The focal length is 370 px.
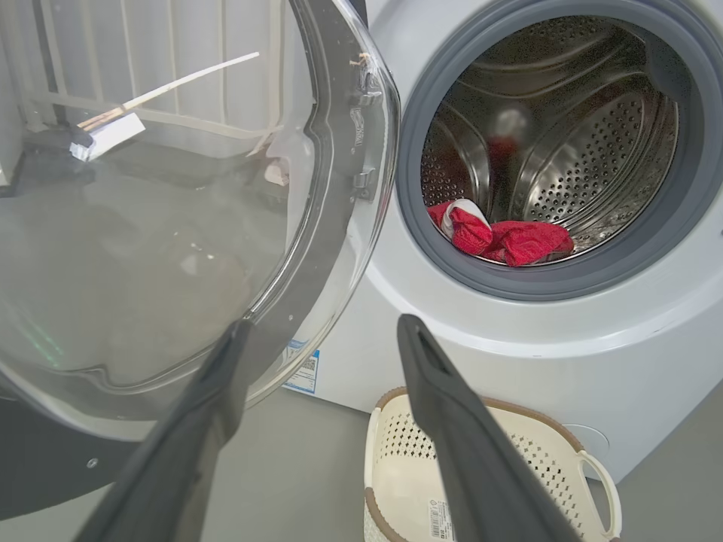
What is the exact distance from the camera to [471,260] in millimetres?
505

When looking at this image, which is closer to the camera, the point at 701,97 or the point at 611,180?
the point at 701,97

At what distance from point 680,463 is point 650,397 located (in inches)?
12.83

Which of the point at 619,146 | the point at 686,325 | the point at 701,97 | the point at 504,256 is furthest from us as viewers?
the point at 619,146

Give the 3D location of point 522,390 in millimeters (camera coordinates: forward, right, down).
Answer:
(524, 226, 169)

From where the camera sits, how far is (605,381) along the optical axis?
1.607ft

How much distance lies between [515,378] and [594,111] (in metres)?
0.493

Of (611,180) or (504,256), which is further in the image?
(611,180)

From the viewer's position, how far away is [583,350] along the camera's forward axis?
481 millimetres

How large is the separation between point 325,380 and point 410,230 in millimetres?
293

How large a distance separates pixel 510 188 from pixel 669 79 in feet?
1.230

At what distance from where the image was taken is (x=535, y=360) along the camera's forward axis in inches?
19.54

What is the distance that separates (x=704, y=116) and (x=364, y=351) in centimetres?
46.0

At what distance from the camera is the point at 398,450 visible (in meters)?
0.573

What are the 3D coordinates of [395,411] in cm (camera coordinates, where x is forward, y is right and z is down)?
(53.3, 4.9, 20.6)

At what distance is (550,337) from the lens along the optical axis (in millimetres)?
496

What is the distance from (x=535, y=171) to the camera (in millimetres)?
730

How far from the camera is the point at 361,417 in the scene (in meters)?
0.636

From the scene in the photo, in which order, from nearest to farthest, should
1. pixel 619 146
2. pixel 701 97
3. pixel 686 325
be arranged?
pixel 701 97 → pixel 686 325 → pixel 619 146

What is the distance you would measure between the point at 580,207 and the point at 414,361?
787mm

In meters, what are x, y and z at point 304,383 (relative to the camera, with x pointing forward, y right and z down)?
(0.619, -0.098, 0.194)

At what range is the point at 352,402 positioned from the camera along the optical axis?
61.6cm

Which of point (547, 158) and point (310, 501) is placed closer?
point (310, 501)
